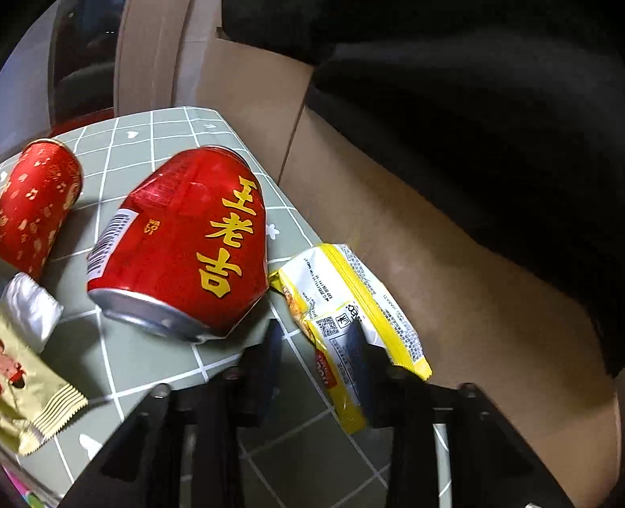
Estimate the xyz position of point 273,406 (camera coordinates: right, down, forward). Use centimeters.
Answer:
(-1.9, 7.3, 10.2)

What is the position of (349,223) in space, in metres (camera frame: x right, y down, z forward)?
(0.026, -0.022, 0.172)

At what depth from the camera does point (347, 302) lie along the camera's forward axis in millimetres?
128

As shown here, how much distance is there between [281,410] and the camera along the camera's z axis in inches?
3.98

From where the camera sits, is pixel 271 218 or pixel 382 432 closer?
pixel 382 432

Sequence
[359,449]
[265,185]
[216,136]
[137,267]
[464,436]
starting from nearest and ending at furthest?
[464,436] → [137,267] → [359,449] → [265,185] → [216,136]

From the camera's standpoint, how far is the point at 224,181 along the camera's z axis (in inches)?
4.63

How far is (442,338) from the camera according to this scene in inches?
4.92

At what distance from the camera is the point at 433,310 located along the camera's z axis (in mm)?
128

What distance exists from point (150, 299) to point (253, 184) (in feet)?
0.27

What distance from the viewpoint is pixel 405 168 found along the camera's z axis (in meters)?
0.11

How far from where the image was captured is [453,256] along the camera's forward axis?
0.11m

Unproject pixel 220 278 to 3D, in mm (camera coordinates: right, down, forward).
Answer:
(-36, 10, 91)

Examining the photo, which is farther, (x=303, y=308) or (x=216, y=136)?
(x=216, y=136)

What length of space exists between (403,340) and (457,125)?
0.367 feet

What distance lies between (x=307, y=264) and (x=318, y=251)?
0.01 meters

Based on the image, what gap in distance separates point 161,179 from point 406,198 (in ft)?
0.43

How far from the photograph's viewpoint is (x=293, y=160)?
214 mm

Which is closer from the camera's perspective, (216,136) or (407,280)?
(407,280)

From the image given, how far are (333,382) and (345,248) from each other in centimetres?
8.3

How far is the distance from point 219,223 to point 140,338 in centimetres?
7.2

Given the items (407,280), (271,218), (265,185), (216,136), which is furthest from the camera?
(216,136)

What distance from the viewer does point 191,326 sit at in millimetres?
79
